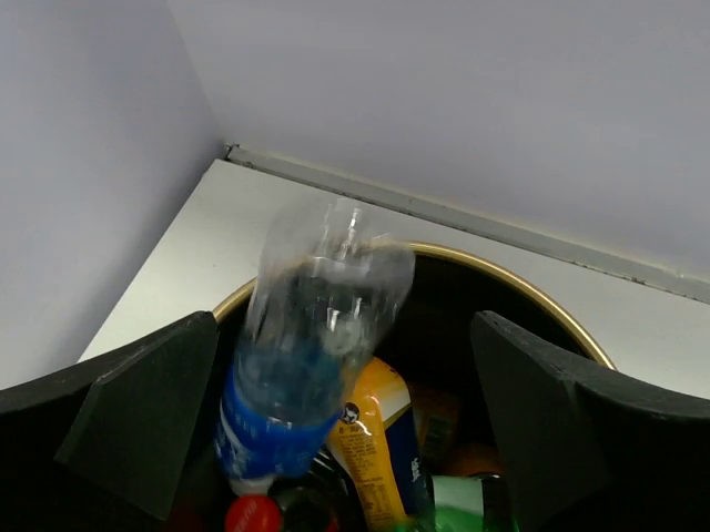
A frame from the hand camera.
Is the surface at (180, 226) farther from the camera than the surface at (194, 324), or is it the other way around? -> the surface at (180, 226)
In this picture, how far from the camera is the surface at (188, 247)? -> 54.6 cm
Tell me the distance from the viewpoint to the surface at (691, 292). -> 49.9 cm
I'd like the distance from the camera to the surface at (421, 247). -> 22.7 cm
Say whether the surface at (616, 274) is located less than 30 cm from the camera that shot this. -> no
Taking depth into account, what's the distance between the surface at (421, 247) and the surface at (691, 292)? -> 44.9 cm
